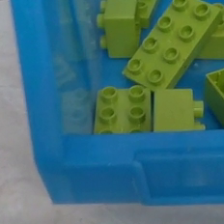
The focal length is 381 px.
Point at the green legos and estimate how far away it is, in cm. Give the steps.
Location: (194, 50)
Endpoints: (145, 85), (204, 1)
Apparent span = sqrt((204 - 145)^2 + (85 - 1)^2) = 103 px
Actual span ≈ 6.2 cm
Distance = focal length * actual span / apparent span = 381 * 6.2 / 103 = 22.9 cm
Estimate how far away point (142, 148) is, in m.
0.146
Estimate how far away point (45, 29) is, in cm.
12.8
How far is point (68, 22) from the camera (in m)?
0.159
